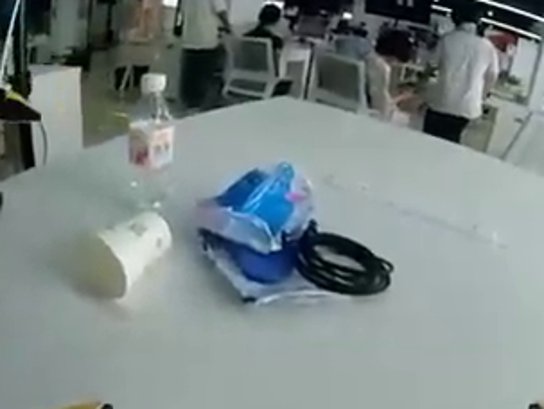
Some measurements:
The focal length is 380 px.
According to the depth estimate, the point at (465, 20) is 2244 mm from the camera.
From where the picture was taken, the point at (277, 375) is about 276 mm away.
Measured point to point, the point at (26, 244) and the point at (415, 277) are 475 mm apart.
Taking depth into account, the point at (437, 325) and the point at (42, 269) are 424 mm apart.
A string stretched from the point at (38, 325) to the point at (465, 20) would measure 2895 mm.
